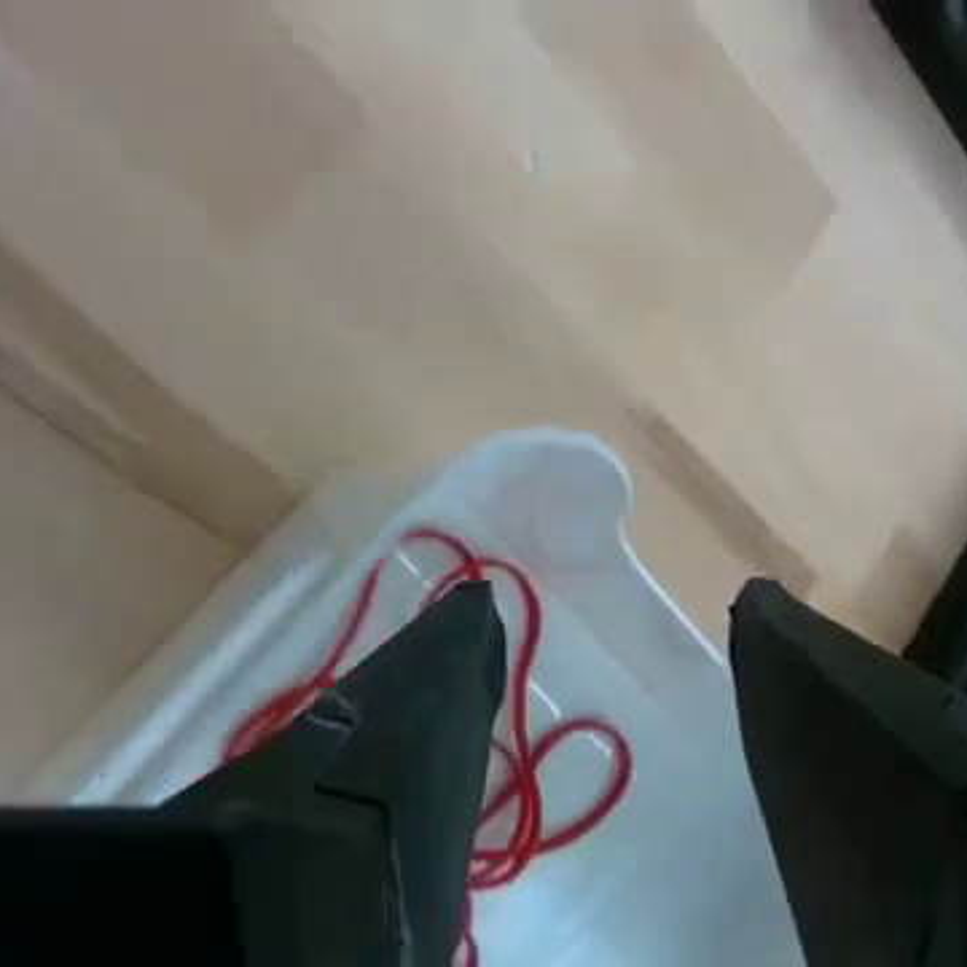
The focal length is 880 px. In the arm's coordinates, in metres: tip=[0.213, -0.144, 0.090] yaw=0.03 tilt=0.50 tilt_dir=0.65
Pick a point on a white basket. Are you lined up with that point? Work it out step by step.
White basket: pixel (662, 890)
Going straight down, the gripper lands at: (413, 528)
Offset right in the image ≈ 0.071 m
Offset up in the image ≈ -0.105 m
Image right, in the arm's axes = (cos(yaw), sin(yaw)) = (cos(0.03), sin(0.03)) = (1.000, 0.030)
Image up, in the arm's axes = (-sin(yaw), cos(yaw)) = (-0.030, 1.000)
Move = offset right × image right + offset up × image up = 0.071 × (1.000, 0.030) + (-0.105) × (-0.030, 1.000) = (0.074, -0.103) m
New position = tip + move = (0.213, -0.144) + (0.074, -0.103) = (0.287, -0.247) m
Length of the move = √(0.074² + (-0.103)²) = 0.127 m
Lined up (within 0.02 m)? 0.127 ≥ 0.02, so no
